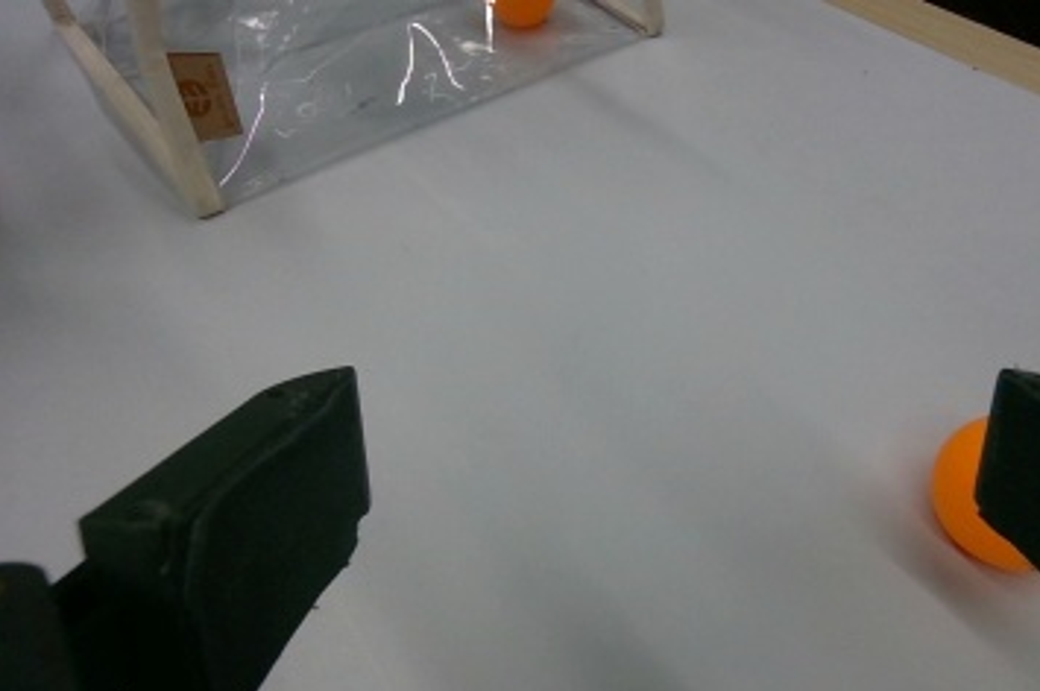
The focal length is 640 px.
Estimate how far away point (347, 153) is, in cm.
28.1
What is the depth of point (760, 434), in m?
0.195
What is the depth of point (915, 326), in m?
0.223
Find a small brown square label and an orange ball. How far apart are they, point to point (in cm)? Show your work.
Small brown square label: at (197, 68), depth ≈ 23.5 cm
Orange ball: at (956, 508), depth ≈ 16.1 cm
Difference across the image ≈ 28.2 cm
Depth difference = 23.5 − 16.1 = 7.4 cm
Total distance = √(difference across the image² + depth difference²) = √(28.2² + 7.4²) = 29.2 cm
